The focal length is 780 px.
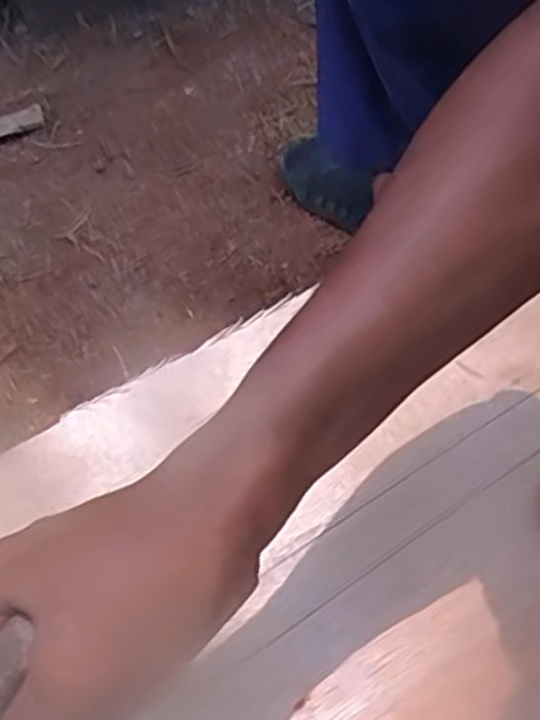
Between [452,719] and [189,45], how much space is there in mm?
945

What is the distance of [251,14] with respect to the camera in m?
1.139

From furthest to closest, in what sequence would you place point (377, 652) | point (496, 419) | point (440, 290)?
1. point (496, 419)
2. point (377, 652)
3. point (440, 290)

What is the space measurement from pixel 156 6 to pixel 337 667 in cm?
97.4

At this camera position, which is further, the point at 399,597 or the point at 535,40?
the point at 399,597

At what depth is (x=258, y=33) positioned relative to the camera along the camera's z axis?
1115mm

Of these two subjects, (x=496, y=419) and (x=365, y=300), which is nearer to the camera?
(x=365, y=300)

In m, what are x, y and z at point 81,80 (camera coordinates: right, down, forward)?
(-0.243, -0.360, 1.008)

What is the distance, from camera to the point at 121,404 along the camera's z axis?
0.467 metres

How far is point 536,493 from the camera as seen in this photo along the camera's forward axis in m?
0.455

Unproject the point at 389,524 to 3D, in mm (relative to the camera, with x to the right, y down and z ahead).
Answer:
(65, 91, 429)

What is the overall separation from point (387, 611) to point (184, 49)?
885mm

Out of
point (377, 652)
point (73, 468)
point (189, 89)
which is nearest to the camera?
point (377, 652)

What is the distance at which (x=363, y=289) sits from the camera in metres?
0.287

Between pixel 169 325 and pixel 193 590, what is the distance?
54.9cm

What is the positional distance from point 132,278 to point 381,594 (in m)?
0.493

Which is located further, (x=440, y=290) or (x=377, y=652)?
(x=377, y=652)

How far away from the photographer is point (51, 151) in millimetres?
925

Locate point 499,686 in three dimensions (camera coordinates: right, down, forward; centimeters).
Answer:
(11.1, 15.8, 37.8)

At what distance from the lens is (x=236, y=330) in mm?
507

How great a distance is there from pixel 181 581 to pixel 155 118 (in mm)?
838

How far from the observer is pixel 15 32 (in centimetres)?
102.4

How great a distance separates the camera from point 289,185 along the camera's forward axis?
91.6 centimetres
